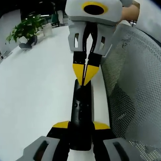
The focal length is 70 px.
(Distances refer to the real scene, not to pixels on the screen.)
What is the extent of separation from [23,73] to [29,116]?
19.6 cm

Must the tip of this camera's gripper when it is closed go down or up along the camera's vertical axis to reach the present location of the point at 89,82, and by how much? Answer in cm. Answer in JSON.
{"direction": "up", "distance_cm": 5.4}

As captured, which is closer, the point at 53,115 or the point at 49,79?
the point at 53,115

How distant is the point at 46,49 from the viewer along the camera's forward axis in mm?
346

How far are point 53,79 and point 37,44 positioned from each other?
48.4 centimetres

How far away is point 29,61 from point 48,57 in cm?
11.6

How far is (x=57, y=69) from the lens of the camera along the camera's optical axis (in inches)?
8.80

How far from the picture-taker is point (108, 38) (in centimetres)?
10.1

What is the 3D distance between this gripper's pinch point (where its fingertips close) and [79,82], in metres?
0.062

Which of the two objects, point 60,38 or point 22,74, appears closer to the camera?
point 22,74

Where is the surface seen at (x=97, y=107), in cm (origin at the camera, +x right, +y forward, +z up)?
(3.6, 14.0, -5.7)

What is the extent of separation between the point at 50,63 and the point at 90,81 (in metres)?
0.171

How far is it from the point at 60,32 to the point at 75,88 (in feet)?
2.296

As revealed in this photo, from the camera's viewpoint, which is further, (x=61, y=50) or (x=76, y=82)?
(x=61, y=50)

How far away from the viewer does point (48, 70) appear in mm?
223

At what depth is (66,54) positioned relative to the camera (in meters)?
0.281

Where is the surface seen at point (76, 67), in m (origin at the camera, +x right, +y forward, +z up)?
(-0.007, 0.132, 0.026)

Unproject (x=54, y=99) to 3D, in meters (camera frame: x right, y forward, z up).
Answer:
(-0.063, 0.156, -0.045)

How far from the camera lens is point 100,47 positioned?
11.5 cm

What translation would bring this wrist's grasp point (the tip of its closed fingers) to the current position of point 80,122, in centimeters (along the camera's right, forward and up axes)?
(0.0, -1.7, -0.9)

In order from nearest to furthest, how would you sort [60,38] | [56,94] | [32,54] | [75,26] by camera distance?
[75,26] < [56,94] < [32,54] < [60,38]

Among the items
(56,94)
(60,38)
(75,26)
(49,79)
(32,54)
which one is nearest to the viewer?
(75,26)

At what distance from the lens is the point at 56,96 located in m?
0.161

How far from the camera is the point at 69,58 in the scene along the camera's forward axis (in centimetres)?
26.0

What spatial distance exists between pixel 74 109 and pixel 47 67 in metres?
0.189

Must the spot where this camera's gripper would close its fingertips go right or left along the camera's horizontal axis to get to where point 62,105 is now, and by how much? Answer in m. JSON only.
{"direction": "left", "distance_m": 0.041}

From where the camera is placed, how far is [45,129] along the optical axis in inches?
4.34
